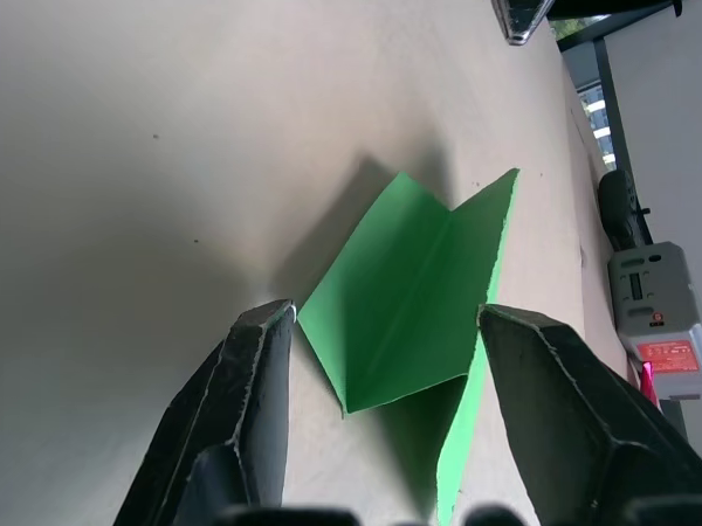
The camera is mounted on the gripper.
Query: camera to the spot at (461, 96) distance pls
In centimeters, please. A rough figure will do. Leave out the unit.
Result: 25
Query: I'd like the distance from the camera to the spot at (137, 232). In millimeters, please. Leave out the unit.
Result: 94
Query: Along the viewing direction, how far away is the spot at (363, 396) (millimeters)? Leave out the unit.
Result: 128
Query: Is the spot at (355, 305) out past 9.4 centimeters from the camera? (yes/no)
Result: Yes.
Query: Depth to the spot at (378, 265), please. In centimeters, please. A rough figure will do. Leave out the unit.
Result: 15
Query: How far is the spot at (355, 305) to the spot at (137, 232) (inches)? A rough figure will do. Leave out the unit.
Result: 3
